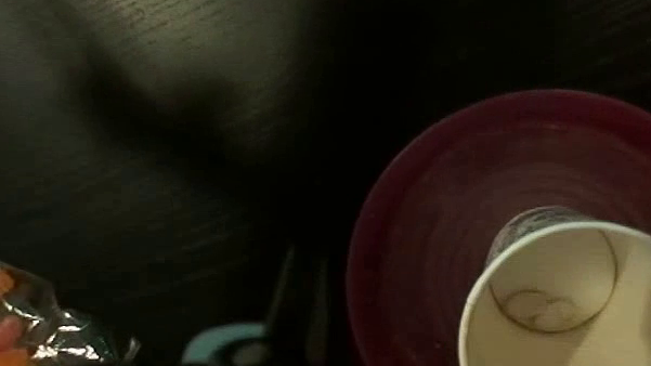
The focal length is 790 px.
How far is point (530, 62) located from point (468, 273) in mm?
106

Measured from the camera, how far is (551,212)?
1.201ft

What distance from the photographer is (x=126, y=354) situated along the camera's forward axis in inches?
16.39

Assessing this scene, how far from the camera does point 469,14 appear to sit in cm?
36.8

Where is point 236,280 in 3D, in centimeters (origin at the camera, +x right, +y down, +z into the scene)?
(-4.4, 5.0, 40.4)

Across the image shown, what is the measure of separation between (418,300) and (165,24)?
18.3 cm

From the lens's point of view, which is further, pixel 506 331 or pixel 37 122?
pixel 37 122

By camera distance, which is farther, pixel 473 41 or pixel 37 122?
pixel 37 122

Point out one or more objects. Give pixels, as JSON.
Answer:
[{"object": "transparent packet", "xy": [68, 330]}]

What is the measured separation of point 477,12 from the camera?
1.206 ft

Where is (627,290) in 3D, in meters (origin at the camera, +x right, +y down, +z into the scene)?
(0.137, 0.049, 0.349)

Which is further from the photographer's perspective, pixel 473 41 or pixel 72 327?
pixel 72 327

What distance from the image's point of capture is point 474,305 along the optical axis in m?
0.277

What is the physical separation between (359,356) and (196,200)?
4.43 inches

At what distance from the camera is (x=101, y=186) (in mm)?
409

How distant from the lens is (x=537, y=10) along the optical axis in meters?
0.363

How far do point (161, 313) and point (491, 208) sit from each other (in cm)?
17.5

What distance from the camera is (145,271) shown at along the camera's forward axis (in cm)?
41.1
